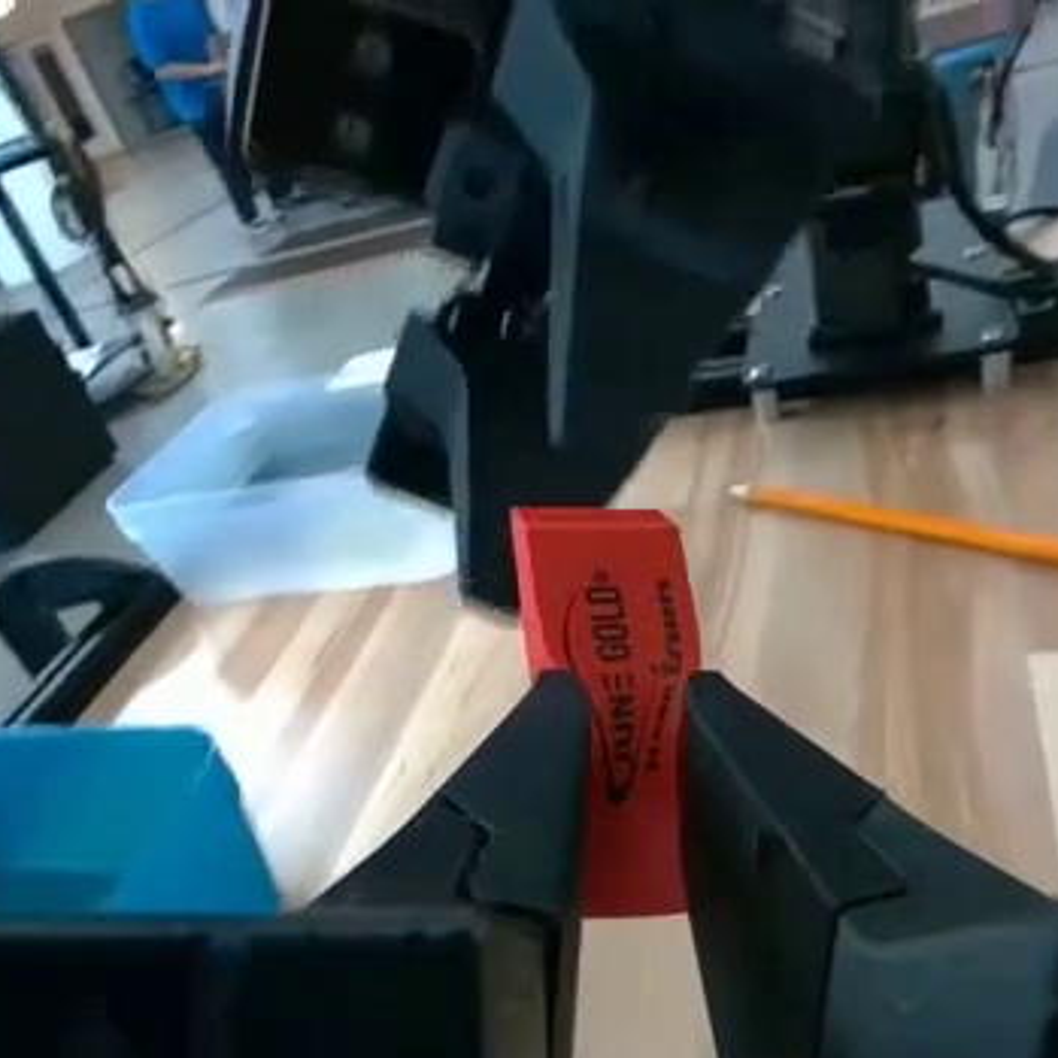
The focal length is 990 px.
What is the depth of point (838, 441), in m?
0.460
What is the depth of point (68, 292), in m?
4.349
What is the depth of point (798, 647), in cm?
35.4
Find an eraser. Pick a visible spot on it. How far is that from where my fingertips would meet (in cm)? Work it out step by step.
Where the fingertips would meet: at (640, 726), depth ≈ 11.0 cm
Eraser: at (613, 695), depth ≈ 10.8 cm
Forward = object depth - fingertip depth = 10.8 - 11.0 = -0.2 cm
Right of the fingertips ≈ -0.3 cm
Down from the fingertips ≈ -0.4 cm
Distance = sqrt(forward^2 + right^2 + down^2) = sqrt((-0.2)^2 + (-0.3)^2 + (-0.4)^2) = 0.5 cm
